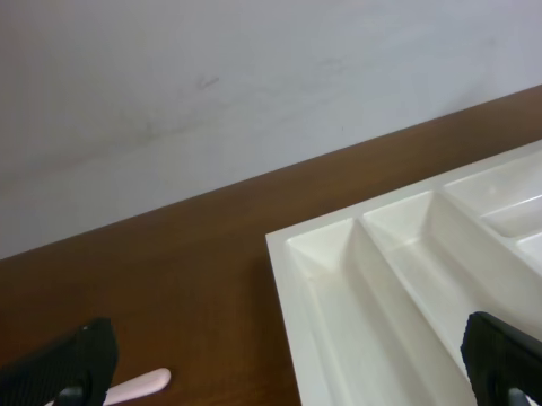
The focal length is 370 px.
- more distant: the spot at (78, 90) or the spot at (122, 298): the spot at (78, 90)
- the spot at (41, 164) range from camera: 0.583 m
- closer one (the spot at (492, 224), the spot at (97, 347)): the spot at (97, 347)
